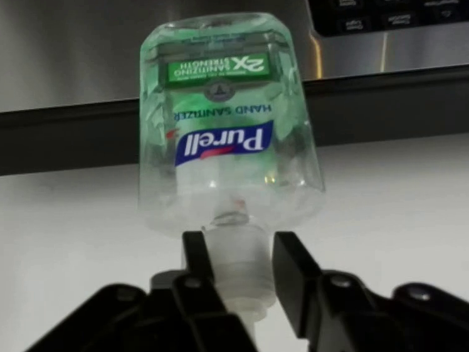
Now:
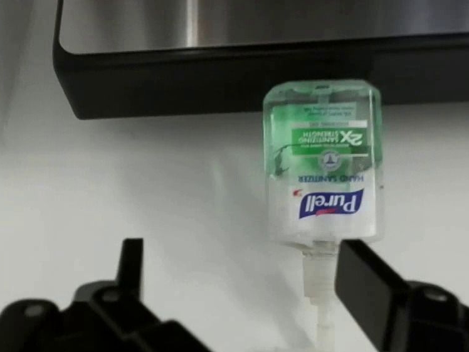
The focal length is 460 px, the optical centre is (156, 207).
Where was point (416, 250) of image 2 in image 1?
hidden
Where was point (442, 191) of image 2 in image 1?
[355, 230]
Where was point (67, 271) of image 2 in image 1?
out of view
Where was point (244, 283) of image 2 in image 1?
hidden
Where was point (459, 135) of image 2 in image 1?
[372, 173]
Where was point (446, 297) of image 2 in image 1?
on the gripper
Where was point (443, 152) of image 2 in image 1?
[356, 191]
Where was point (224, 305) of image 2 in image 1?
out of view
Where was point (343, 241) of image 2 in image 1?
moved
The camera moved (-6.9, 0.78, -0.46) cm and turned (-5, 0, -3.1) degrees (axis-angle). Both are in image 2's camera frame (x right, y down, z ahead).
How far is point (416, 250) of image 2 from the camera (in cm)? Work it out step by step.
Match in image 1: hidden, so can't triangulate
Depth by eye ≈ 32.9 cm
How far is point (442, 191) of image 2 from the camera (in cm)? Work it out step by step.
Match in image 1: (355, 230)
Lens distortion: small
Corrected for the turn = (355, 230) rotated by (5, 0, 3.1) degrees = (354, 201)
Shift in x = 354 − 442 = -88 px
Pixels from centre = 354 − 156 = 198 px
Depth = (focal length × move right − pixels from centre × move ahead) ÷ shift = (460 × (-6.9) − 198 × (-0.46)) ÷ (-88) = (-3174 − (-91.08)) ÷ (-88) = -3082.92 ÷ (-88) = 35.0 cm
